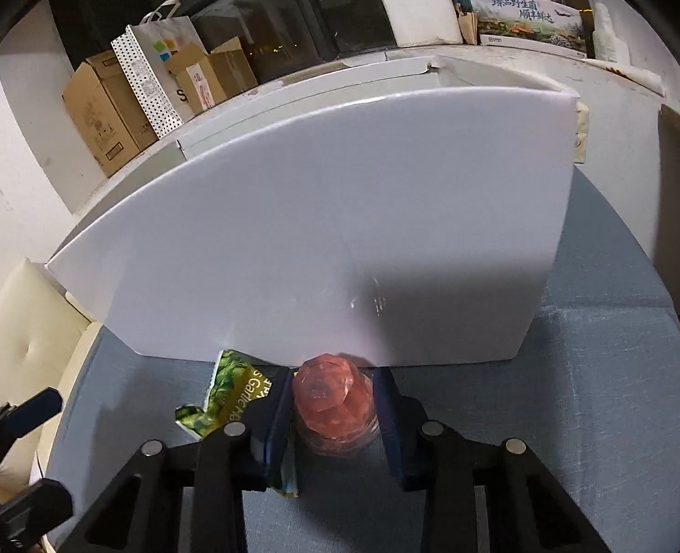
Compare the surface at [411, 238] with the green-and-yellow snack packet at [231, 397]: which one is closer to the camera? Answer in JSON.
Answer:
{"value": "surface at [411, 238]"}
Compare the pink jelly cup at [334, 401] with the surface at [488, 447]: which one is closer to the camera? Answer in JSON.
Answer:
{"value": "surface at [488, 447]"}
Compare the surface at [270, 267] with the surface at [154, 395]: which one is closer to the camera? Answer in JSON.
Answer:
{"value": "surface at [270, 267]"}
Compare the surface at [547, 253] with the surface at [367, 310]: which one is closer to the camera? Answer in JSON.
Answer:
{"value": "surface at [547, 253]"}
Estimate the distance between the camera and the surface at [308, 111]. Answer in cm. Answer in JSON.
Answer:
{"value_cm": 22.6}
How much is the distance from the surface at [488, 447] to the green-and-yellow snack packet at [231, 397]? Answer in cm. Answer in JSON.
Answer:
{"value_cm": 11.0}
